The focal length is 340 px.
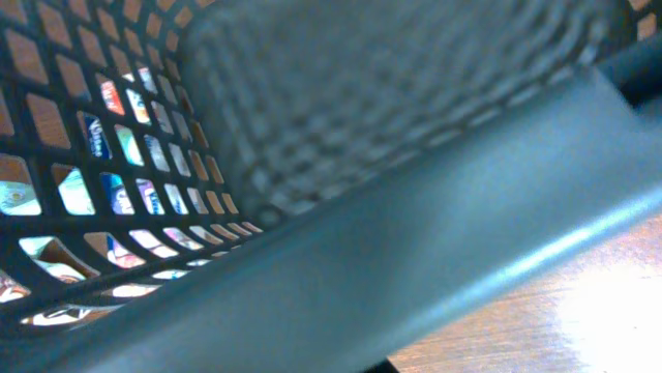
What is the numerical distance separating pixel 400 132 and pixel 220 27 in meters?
0.202

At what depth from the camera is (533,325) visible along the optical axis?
0.280 metres

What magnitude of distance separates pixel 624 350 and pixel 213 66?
431mm

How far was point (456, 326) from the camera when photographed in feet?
0.942

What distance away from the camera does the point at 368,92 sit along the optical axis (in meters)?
0.299

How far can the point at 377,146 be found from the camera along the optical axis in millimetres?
291

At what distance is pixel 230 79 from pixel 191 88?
37mm

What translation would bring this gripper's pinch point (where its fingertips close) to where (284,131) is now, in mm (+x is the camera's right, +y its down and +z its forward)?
(-41, -84, 207)

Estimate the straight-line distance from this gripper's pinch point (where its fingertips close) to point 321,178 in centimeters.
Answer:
20.1

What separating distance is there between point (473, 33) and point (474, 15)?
18mm

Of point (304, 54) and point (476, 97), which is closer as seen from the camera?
point (476, 97)

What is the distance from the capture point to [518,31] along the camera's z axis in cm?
29.2

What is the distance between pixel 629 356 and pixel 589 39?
0.263 metres

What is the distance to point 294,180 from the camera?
0.966 ft

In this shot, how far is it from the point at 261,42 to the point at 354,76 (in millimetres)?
96

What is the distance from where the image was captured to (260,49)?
0.318m

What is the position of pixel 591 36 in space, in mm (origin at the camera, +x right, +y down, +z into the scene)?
(221, -128, 283)

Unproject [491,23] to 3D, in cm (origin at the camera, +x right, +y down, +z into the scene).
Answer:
(14.2, -14.5, 29.6)

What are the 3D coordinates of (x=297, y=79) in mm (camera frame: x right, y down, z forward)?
(-32, -99, 309)

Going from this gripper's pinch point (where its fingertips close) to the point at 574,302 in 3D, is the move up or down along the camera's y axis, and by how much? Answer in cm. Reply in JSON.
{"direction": "down", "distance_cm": 6.2}

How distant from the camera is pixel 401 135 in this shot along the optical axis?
0.290 metres

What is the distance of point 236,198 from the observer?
11.68 inches

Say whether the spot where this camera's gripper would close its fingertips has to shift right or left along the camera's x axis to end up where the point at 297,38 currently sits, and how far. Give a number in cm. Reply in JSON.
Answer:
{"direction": "left", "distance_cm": 3.1}
